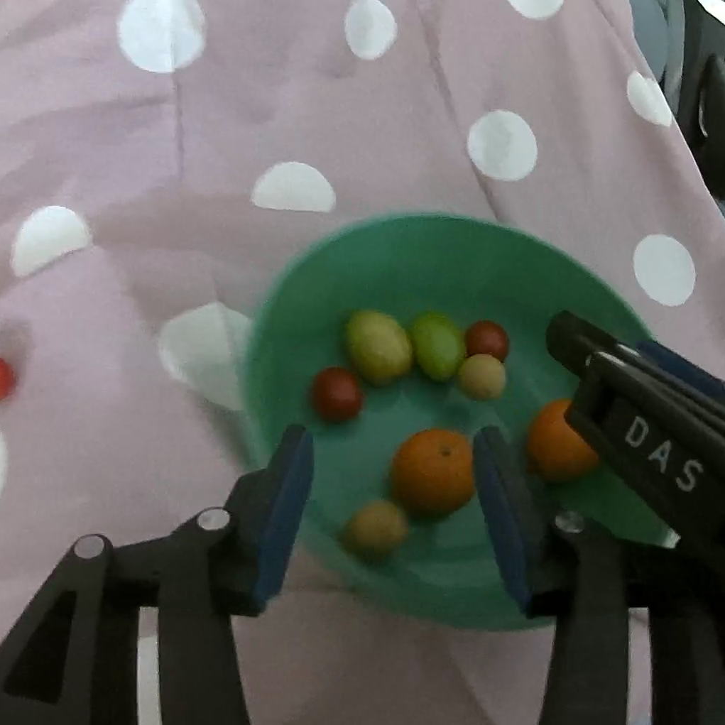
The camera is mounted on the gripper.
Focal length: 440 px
When you look at this picture and think about how far things are from the camera, which would you say is nearer, the orange at (430, 473) or the pink spotted cloth at (91, 124)? orange
I want to know how far the pink spotted cloth at (91, 124) is from the green fruit at (379, 346). Use mm. 255
Would the green fruit at (379, 346) go between two walls 43 mm apart? Return a boolean. true
depth from camera for the green fruit at (379, 346)
Use mm. 228
Please compute the straight-line distance between the green bowl at (461, 269) and the orange at (430, 473). Use mm. 124
